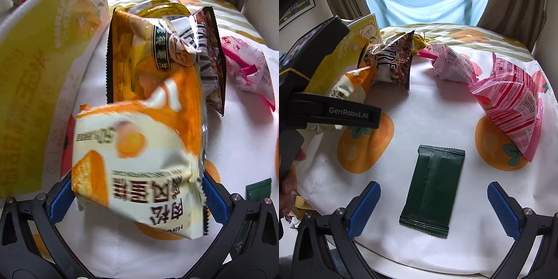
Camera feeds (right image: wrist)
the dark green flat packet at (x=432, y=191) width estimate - 4.9 centimetres
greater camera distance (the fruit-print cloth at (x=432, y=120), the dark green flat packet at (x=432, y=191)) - the fruit-print cloth
